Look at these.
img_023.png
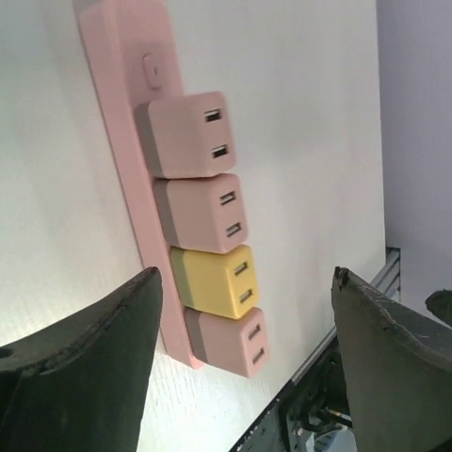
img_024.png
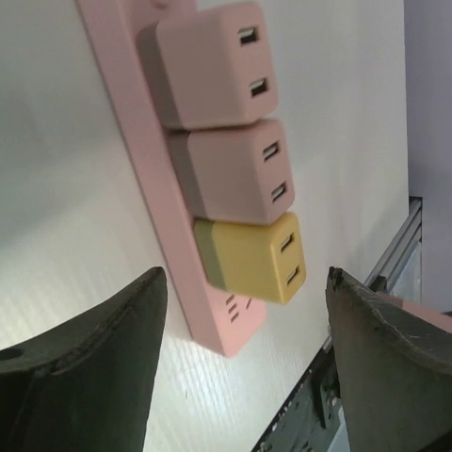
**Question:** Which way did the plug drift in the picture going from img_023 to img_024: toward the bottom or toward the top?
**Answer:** Toward the bottom

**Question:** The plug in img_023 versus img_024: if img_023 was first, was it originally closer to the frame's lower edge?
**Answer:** No

